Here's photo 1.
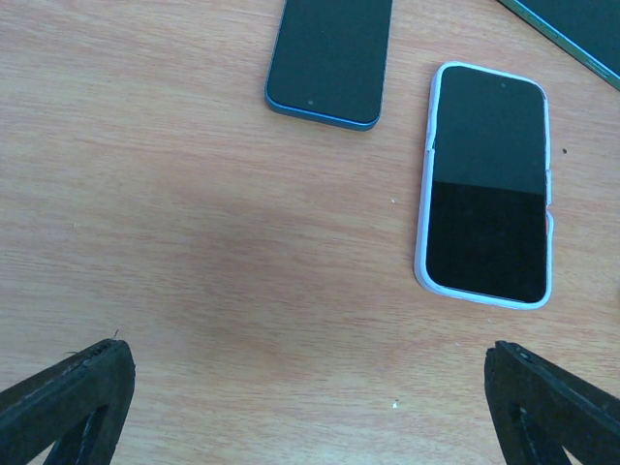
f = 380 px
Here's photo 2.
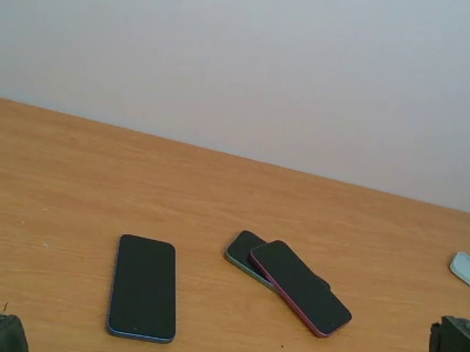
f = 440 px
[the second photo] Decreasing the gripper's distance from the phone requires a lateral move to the left.
